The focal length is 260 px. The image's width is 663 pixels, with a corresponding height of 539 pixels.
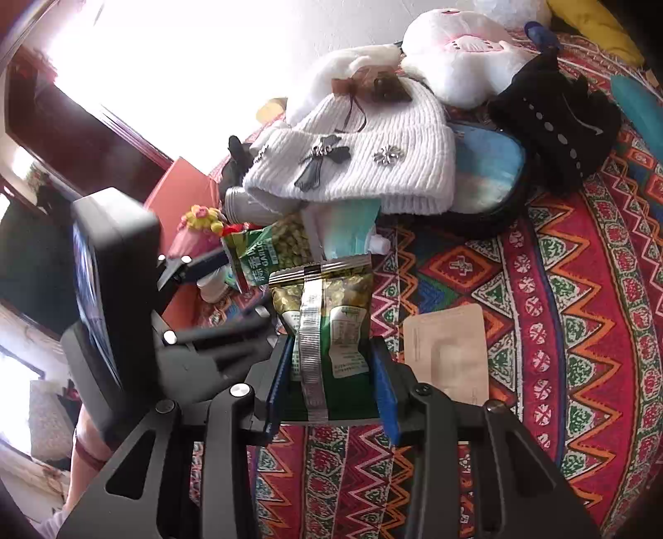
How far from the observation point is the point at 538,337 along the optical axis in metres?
0.097

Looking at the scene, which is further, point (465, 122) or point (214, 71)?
point (214, 71)

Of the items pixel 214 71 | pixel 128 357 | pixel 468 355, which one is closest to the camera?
pixel 128 357

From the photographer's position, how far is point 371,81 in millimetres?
199

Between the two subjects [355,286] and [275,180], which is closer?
[355,286]

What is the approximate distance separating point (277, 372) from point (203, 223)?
0.277 m

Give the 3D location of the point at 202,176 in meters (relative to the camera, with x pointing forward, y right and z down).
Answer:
(0.434, -0.248, -0.192)

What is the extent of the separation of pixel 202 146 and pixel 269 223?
0.787 m

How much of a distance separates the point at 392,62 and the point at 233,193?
24.7 cm

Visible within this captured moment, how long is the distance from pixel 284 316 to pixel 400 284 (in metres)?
0.085

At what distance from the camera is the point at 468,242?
0.148 m

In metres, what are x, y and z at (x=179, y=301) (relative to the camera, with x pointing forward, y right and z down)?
(0.306, -0.202, 0.037)

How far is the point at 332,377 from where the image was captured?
0.324ft

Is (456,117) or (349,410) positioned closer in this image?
(349,410)

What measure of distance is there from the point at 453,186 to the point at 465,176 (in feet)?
0.072

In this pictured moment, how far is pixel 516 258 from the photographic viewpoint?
0.124m

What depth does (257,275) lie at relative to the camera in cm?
18.0

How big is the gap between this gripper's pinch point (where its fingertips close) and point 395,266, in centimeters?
7.5

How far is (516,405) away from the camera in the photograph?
90 mm

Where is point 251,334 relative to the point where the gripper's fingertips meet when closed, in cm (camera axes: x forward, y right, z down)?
(0.5, -4.3, -0.3)

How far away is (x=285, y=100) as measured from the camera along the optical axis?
60.7cm

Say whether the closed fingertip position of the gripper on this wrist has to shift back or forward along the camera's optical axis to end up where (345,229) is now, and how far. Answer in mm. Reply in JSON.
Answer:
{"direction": "forward", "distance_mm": 58}

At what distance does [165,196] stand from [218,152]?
58.2cm

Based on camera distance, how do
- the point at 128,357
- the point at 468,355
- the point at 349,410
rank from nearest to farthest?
the point at 128,357
the point at 349,410
the point at 468,355

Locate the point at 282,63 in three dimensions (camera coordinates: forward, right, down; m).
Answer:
(0.494, -0.118, -0.558)

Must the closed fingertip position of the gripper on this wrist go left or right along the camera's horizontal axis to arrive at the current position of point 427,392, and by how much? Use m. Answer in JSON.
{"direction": "right", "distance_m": 0.033}

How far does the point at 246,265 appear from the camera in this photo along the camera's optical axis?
0.179 metres
